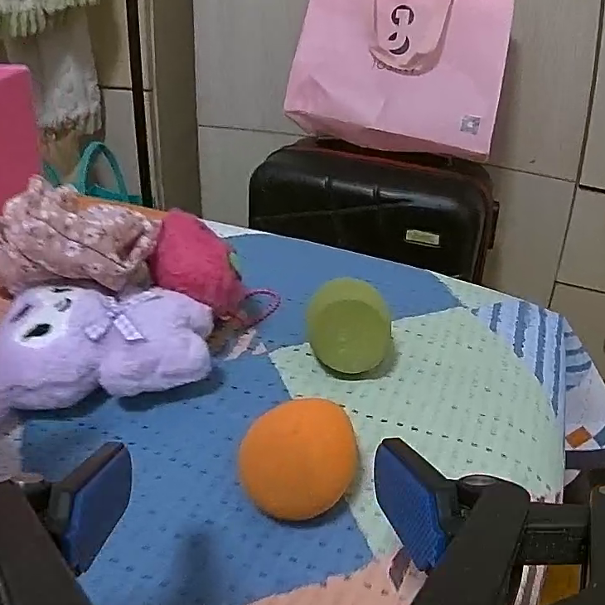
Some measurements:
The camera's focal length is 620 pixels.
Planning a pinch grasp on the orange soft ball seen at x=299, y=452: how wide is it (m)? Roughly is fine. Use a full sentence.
The orange soft ball seen at x=299, y=452 is approximately 0.04 metres in width.
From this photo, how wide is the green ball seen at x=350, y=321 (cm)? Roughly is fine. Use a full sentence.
The width across the green ball seen at x=350, y=321 works out to 4 centimetres.
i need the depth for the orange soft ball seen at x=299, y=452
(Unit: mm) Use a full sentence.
From the lens, the orange soft ball seen at x=299, y=452 is about 203 millimetres away.
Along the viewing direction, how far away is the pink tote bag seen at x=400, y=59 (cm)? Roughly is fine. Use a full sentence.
The pink tote bag seen at x=400, y=59 appears at a camera distance of 83 centimetres.
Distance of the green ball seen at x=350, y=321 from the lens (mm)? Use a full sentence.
The distance from the camera to the green ball seen at x=350, y=321 is 273 millimetres.
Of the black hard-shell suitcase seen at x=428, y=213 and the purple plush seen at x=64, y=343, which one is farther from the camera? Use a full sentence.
Of the pair the purple plush seen at x=64, y=343 and the black hard-shell suitcase seen at x=428, y=213, the one farther out is the black hard-shell suitcase.
